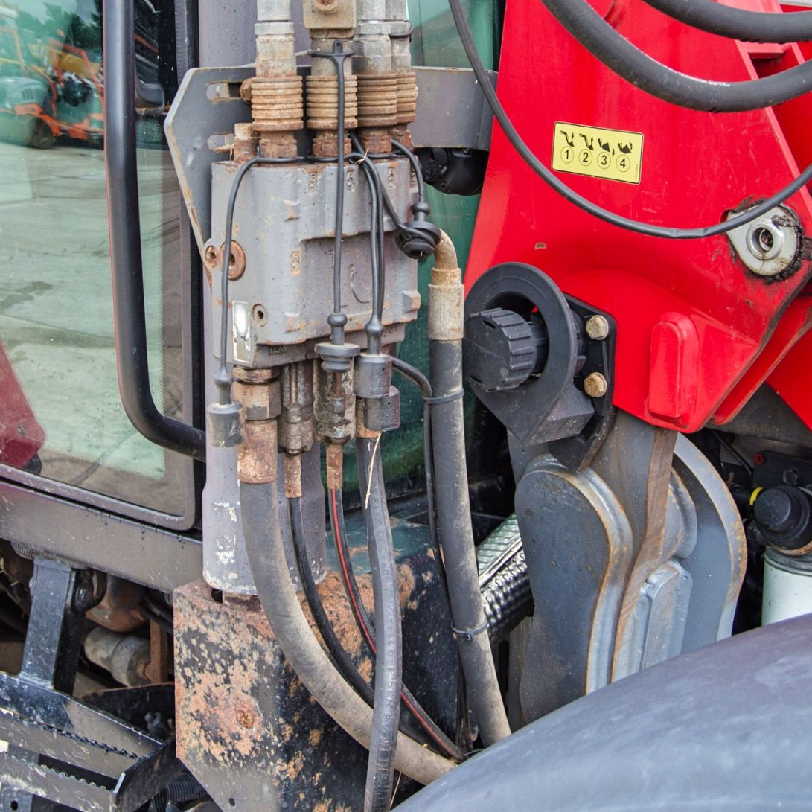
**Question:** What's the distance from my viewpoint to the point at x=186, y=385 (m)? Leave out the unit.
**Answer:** 1.84

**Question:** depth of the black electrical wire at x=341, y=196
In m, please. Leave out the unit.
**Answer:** 1.53

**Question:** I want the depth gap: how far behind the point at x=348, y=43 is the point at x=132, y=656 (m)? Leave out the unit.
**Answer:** 0.57

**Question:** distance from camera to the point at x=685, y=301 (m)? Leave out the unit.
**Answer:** 1.63

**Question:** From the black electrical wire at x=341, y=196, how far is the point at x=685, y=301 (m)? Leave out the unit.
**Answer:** 0.34

